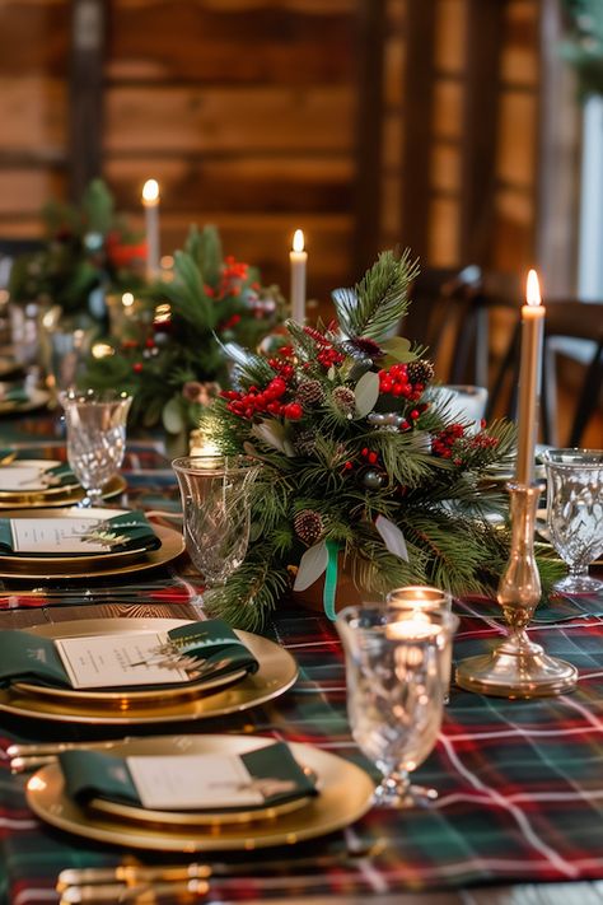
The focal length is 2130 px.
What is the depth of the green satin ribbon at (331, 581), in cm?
227.7
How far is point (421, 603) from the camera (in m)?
1.916
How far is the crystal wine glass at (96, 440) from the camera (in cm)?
281.4
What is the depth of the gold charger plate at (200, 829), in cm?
174.1
